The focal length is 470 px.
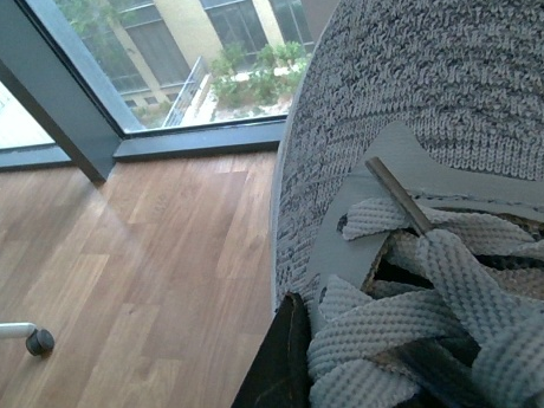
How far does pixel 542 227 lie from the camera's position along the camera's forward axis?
0.082 meters

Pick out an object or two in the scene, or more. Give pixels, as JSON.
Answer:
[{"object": "window corner post", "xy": [28, 59]}]

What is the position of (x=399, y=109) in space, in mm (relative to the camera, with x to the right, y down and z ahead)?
(26, -20, 99)

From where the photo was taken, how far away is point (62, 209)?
1383 mm

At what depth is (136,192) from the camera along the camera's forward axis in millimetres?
1308

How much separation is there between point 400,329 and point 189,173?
1.238 m

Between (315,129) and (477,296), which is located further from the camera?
(315,129)

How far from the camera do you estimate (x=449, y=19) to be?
9.9 centimetres

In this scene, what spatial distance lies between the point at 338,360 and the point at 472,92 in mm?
58

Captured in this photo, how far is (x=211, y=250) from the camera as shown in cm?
105.3

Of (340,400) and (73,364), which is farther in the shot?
(73,364)

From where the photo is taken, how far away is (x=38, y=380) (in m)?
0.969

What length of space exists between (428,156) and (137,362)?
92.9cm

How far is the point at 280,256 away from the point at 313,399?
0.045 m

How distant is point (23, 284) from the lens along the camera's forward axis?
120.4 centimetres

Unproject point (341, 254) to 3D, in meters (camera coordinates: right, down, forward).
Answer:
(0.013, 0.009, 0.086)

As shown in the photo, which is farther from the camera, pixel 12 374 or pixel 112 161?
pixel 112 161

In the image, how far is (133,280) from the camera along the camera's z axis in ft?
3.519
